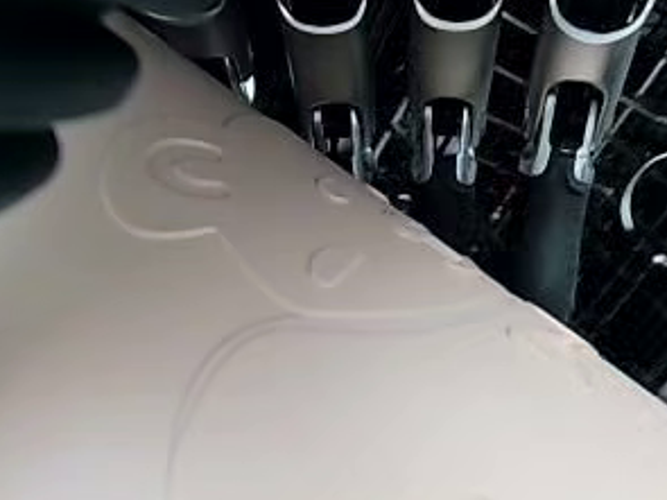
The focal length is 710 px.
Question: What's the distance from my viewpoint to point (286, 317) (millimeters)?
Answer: 88 millimeters.

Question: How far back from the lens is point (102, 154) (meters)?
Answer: 0.090 meters.

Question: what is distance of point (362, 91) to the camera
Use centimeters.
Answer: 12.1 centimeters.

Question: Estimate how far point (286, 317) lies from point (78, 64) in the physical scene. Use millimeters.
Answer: 39 millimeters.

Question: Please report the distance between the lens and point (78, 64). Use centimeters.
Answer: 6.2 centimeters.

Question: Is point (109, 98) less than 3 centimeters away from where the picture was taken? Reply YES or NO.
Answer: NO.

